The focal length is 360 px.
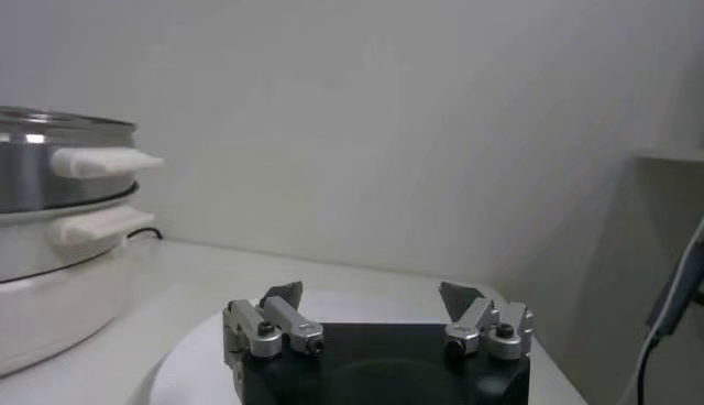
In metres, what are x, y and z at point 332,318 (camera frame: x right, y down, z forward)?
(-0.029, 0.143, 0.449)

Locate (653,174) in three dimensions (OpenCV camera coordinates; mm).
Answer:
(516, -51, 618)

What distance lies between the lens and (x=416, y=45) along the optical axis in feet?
1.957

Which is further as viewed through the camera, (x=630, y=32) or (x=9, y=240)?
(x=630, y=32)

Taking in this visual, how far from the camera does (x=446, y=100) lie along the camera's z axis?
0.612 metres

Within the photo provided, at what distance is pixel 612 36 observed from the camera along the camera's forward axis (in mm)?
579

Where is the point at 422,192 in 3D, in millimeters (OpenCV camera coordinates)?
(119, -22, 644)

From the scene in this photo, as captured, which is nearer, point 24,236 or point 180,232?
point 24,236

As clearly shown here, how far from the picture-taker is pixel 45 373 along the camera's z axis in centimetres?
31.8

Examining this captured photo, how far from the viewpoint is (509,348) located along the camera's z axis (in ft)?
0.473

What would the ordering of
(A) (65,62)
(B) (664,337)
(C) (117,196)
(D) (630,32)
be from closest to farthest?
(C) (117,196), (B) (664,337), (D) (630,32), (A) (65,62)

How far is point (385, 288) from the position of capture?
0.593m

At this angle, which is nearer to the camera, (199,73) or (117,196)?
(117,196)

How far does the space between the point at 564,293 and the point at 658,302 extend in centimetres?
21.4

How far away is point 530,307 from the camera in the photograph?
0.677 m

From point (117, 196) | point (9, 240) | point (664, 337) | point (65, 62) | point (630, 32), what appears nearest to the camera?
point (9, 240)

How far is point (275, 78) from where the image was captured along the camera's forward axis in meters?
0.621

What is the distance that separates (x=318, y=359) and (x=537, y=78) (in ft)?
2.028

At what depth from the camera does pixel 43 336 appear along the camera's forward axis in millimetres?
314

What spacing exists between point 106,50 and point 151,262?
1.260 feet

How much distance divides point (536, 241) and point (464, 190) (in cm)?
16.3

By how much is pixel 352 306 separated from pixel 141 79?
54.3 centimetres

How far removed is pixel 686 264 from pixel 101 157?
0.646 meters
